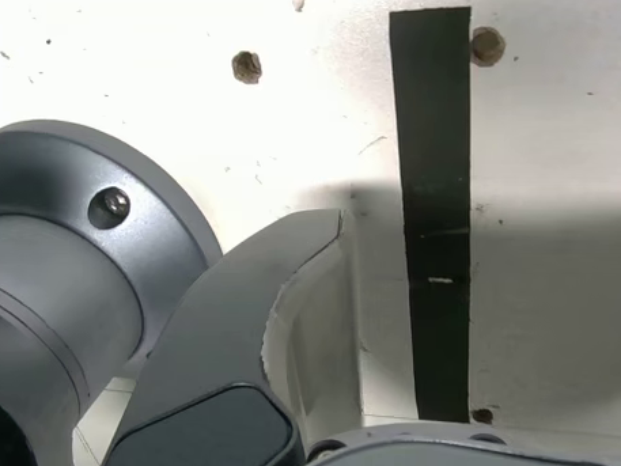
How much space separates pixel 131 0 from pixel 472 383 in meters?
0.165

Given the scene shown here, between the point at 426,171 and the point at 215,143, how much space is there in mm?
64

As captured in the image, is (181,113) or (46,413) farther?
(181,113)

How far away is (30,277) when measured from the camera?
152 millimetres

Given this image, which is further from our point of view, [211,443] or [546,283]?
[546,283]

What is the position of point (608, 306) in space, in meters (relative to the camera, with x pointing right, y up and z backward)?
(0.093, -0.023, -0.159)

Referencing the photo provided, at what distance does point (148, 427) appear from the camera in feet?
0.233

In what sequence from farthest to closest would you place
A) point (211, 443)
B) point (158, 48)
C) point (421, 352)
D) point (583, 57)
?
point (421, 352) > point (158, 48) > point (583, 57) > point (211, 443)

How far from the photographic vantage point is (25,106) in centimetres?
17.7

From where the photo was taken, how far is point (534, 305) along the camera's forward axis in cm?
16.5

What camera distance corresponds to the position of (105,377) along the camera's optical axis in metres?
0.168

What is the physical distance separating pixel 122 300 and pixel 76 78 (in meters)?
0.069

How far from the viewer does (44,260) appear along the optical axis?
158mm

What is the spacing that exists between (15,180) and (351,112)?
0.345 ft

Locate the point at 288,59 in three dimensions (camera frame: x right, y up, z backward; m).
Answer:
(-0.006, 0.047, -0.147)

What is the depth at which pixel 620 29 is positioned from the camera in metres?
0.122

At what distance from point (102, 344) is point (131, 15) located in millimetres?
95

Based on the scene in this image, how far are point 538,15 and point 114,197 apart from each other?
0.131 metres

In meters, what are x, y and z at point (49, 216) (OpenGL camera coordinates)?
(-0.080, 0.005, -0.169)

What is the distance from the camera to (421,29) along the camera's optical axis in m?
0.134

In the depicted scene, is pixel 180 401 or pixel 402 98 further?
pixel 402 98

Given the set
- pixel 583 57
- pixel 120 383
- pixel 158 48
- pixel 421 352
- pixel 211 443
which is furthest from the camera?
pixel 120 383

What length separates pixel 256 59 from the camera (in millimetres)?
149
